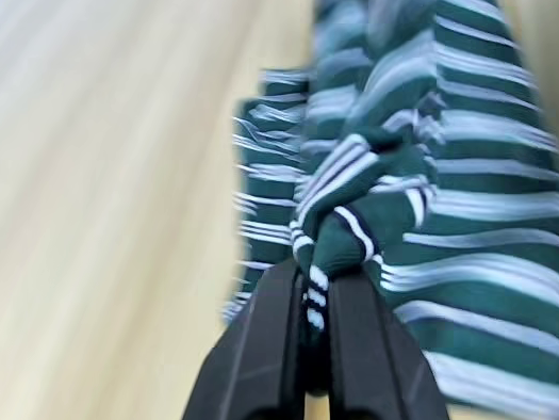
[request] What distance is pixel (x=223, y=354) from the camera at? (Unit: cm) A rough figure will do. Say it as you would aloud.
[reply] six centimetres
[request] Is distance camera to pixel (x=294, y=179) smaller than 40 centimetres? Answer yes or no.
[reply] yes
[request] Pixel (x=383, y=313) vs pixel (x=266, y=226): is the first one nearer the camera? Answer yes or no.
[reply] yes
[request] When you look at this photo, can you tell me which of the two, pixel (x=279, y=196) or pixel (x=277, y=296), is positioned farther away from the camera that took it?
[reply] pixel (x=279, y=196)
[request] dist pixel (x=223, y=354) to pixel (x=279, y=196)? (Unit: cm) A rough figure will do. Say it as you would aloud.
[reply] fourteen centimetres
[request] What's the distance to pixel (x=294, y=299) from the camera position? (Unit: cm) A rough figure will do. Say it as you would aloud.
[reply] seven centimetres
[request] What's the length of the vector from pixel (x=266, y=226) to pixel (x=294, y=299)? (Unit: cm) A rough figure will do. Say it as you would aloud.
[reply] twelve centimetres
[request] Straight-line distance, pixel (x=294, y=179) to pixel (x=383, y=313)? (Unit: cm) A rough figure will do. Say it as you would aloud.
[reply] fourteen centimetres
